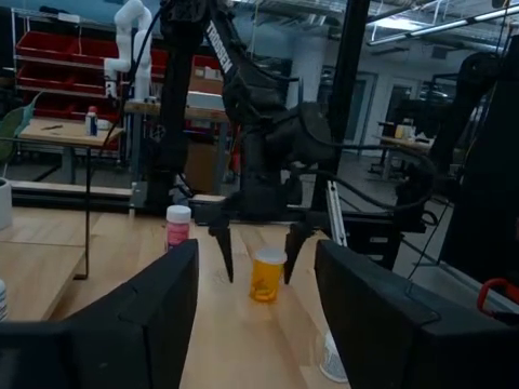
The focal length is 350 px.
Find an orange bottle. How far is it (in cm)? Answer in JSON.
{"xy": [267, 275], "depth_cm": 47.0}
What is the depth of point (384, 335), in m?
0.069
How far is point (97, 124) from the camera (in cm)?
246.3
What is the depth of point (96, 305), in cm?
6.5
